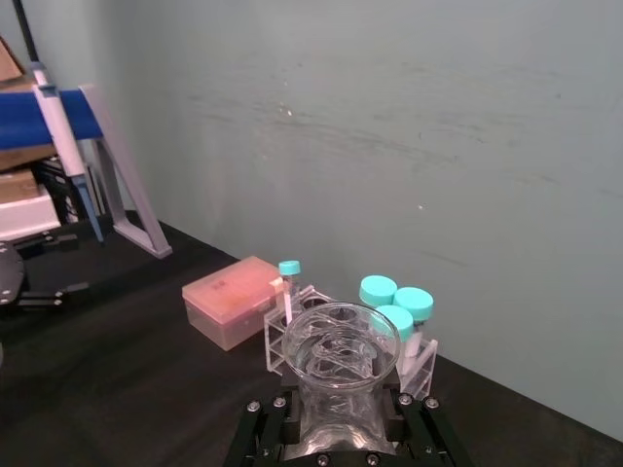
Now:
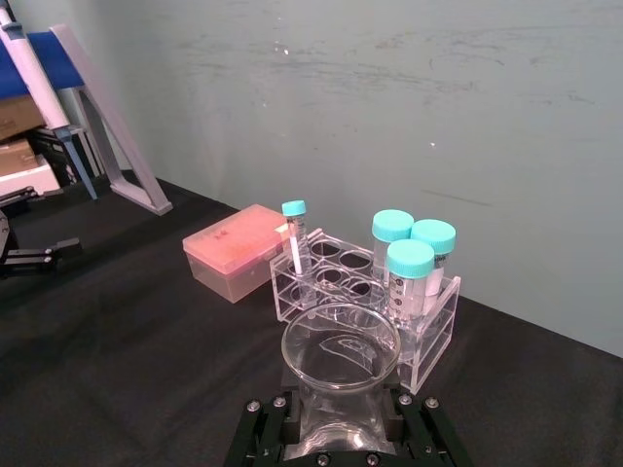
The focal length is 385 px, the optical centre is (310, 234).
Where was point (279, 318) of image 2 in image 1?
[269, 368]
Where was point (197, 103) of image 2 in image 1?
[201, 150]
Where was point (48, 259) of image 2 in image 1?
[58, 302]
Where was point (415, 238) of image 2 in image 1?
[397, 305]
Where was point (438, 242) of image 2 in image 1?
[417, 309]
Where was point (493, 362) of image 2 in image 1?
[465, 422]
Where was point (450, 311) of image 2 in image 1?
[427, 371]
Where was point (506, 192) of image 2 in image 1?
[486, 255]
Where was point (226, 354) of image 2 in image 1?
[217, 401]
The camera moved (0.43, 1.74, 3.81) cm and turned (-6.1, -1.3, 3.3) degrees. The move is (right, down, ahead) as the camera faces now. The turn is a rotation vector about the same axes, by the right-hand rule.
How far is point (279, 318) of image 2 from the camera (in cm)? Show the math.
Match in image 1: (269, 368)
Lens distortion: small
Without the rotation = (269, 368) rotated by (6.1, 1.3, -3.3) degrees = (285, 325)
Shift in y = 325 - 318 = 7 px, too small to triangulate
Depth ≈ 39.7 cm
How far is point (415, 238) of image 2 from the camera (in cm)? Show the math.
Match in image 1: (397, 305)
Lens distortion: small
Without the rotation = (397, 305) rotated by (6.1, 1.3, -3.3) degrees = (408, 258)
Shift in y = 258 - 238 = 20 px
Pixels from centre = 258 - 234 = 24 px
Depth = (focal length * move down - pixels from centre * move ahead) / shift = (385 * 1.74 - 24 * 3.81) / 20 = (669.9 - 91.44) / 20 = 578.46 / 20 = 28.9 cm
